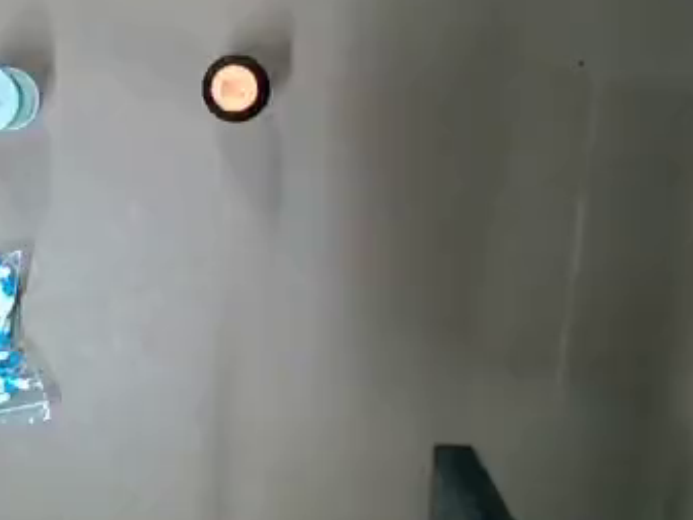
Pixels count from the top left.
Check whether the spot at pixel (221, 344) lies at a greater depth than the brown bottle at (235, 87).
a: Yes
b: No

a

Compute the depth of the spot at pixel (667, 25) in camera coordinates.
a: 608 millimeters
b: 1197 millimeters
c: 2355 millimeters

a

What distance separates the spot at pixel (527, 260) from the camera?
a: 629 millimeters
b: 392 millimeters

a

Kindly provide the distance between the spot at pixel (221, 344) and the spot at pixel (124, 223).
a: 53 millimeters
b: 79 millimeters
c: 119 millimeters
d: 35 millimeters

c

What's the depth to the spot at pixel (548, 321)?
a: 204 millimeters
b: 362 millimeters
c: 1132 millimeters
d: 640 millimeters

d

